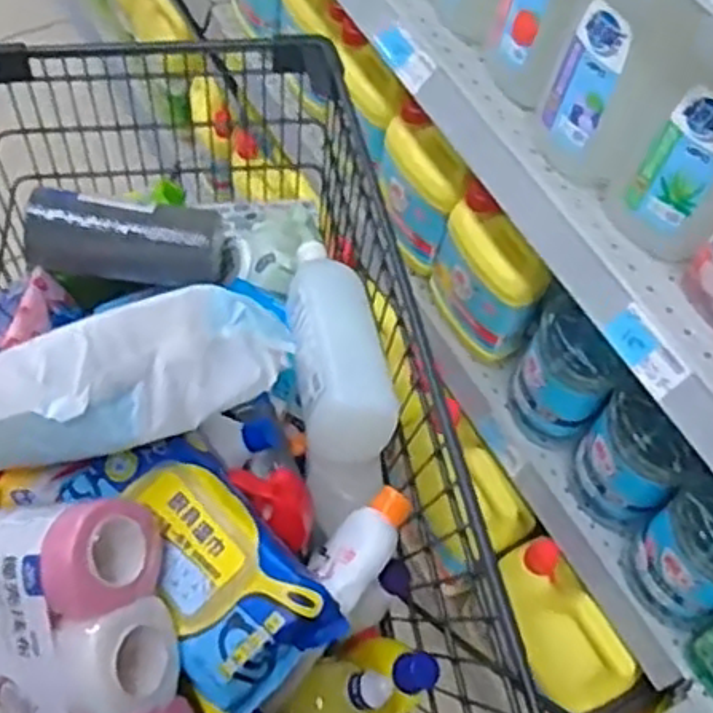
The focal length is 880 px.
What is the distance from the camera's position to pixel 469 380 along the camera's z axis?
1115 mm

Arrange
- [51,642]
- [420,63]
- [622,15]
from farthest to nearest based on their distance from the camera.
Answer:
[420,63]
[622,15]
[51,642]

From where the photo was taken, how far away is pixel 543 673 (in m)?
1.042

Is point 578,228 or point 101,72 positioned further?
point 101,72

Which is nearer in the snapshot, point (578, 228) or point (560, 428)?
point (578, 228)

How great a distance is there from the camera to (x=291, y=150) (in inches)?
40.93

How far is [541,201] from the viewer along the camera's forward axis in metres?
0.833

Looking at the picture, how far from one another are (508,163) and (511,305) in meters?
0.177

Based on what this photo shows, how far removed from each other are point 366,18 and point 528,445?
53.2 cm

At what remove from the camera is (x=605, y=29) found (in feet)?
2.293

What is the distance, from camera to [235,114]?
0.989 meters

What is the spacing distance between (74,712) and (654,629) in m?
0.662

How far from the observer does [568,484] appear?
105.6 cm

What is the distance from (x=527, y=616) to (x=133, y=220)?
2.144 feet

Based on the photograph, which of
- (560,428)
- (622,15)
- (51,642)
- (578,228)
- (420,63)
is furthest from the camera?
(560,428)

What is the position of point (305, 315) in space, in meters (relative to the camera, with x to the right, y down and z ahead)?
(-0.048, -0.039, 0.827)

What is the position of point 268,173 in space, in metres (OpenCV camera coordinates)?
(-0.106, -0.221, 1.060)

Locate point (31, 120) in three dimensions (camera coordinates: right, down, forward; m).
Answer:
(-0.355, -0.257, 0.955)

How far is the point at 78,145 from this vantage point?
0.993 metres

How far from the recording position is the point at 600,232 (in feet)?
2.646

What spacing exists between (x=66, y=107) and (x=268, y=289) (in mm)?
296

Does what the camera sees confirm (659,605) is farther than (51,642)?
Yes

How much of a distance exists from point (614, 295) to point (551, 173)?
14.0 centimetres
